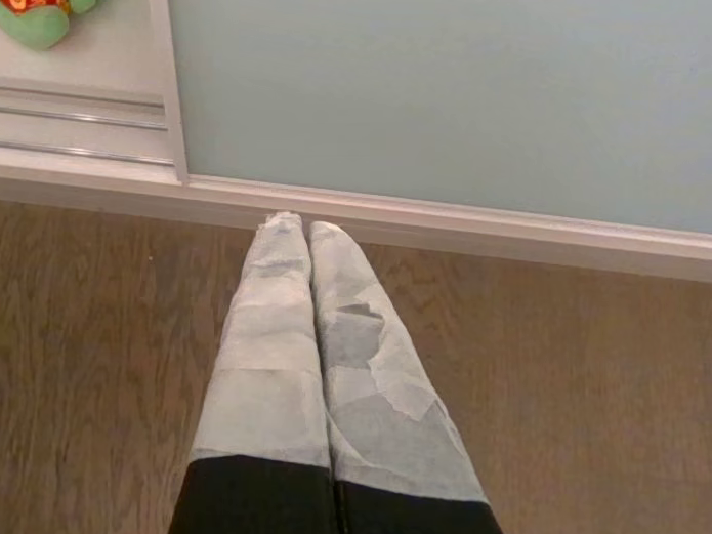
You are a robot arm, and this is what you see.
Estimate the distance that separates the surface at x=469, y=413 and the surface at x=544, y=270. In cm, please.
18 cm.
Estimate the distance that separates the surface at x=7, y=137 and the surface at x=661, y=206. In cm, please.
63 cm.
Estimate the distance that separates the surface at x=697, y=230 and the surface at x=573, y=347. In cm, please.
16 cm.
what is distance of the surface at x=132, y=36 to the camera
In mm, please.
674 mm.
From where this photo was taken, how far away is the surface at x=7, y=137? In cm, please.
62 cm.
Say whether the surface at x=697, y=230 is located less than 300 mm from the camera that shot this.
No.
